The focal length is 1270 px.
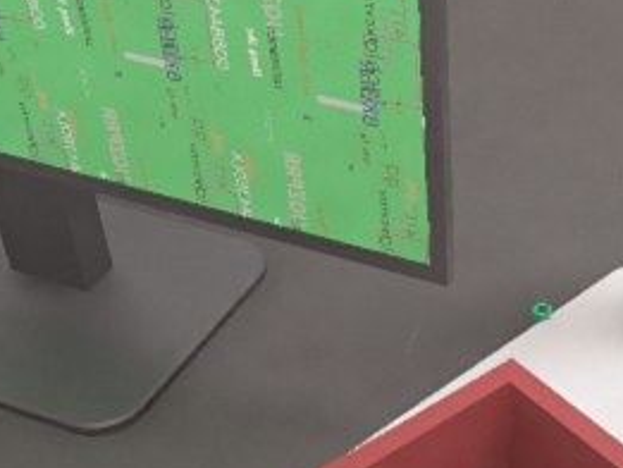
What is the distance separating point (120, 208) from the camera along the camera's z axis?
0.82 meters

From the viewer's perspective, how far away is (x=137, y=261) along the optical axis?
0.78m

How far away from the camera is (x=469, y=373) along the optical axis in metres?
0.68

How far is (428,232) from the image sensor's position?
58.1 cm

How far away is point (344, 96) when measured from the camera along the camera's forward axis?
56.0cm

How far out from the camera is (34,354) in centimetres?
71.6

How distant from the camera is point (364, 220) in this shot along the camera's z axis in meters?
0.60
